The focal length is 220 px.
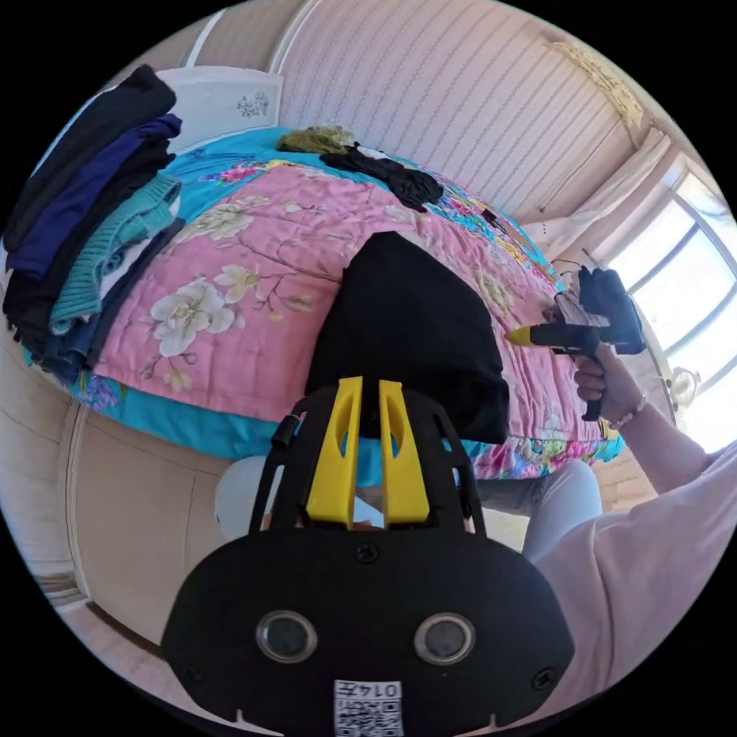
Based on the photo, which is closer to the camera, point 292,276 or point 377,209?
point 292,276

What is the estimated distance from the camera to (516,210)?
1.57m

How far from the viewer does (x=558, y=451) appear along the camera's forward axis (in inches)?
17.48

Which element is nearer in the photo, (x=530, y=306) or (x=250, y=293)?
(x=250, y=293)

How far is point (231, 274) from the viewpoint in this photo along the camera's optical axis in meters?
0.31

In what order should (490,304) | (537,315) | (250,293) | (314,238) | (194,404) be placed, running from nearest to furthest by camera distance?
(194,404) < (250,293) < (314,238) < (490,304) < (537,315)

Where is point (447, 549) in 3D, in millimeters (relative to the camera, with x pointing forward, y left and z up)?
(43, -20, -46)

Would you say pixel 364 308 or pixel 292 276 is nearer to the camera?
pixel 364 308

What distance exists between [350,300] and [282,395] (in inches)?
6.13

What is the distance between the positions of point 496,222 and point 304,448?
1.75 meters

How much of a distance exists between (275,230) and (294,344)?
0.30 meters

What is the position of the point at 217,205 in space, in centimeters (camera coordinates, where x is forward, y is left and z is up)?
(40.7, 38.9, 42.2)

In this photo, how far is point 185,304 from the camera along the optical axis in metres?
0.26

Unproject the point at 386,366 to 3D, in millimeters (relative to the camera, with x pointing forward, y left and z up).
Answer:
(272, -22, 2)

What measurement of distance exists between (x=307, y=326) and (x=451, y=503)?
0.998 ft

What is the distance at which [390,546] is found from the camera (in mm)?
45

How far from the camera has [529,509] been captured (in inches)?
19.98

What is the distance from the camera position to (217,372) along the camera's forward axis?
254mm

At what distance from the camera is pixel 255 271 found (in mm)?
325

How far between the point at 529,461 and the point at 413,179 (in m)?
1.24

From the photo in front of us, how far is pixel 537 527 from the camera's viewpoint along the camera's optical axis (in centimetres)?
34.1

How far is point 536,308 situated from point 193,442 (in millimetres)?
1062

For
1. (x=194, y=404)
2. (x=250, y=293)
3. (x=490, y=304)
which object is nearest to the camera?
(x=194, y=404)
